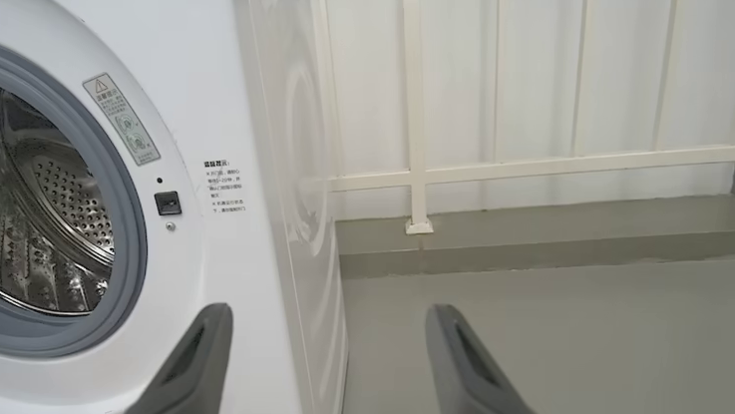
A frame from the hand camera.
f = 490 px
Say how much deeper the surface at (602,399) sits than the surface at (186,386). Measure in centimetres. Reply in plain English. Taking the surface at (186,386) as the reference, the surface at (602,399) is farther away by 77.9 cm.
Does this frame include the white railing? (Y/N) Y.
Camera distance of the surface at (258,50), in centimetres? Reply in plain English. The z-distance from the camera to the surface at (258,50) is 44.6 cm.
